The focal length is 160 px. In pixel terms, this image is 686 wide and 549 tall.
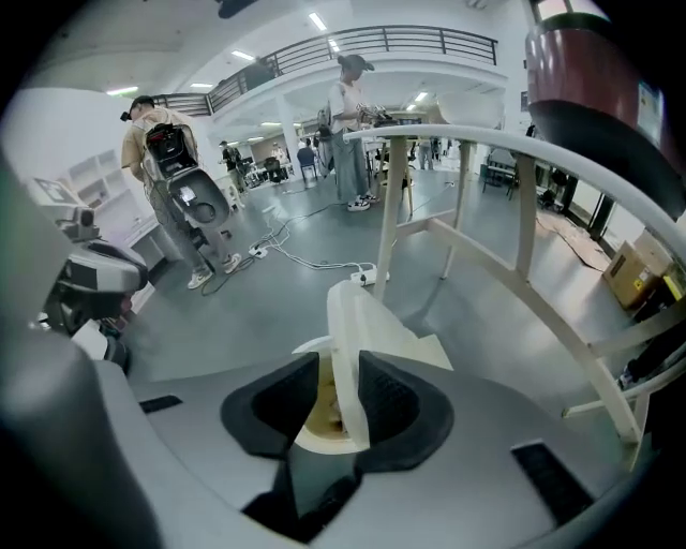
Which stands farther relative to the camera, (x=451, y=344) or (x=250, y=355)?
(x=250, y=355)

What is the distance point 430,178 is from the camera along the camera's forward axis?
269.8 centimetres

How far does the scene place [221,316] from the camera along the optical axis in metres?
0.93

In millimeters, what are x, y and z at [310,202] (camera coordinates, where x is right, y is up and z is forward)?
(-466, 1090, 2339)

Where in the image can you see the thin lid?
[358, 317]

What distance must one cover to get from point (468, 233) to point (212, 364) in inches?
82.57

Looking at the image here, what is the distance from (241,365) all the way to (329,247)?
1.02 meters

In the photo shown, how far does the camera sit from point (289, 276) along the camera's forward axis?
1124 mm

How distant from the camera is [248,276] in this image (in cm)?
120.8

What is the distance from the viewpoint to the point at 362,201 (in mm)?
1771

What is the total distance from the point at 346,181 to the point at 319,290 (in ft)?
4.13

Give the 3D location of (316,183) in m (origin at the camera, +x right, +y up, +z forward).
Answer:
(-0.531, 1.977, 3.295)

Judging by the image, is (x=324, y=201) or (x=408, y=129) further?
(x=324, y=201)

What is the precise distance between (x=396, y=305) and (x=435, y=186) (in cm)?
251.7

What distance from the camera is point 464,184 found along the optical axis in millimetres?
515

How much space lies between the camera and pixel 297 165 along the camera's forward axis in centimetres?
384.8

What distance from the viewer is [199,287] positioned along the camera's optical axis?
47.61 inches

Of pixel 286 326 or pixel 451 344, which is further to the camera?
pixel 286 326
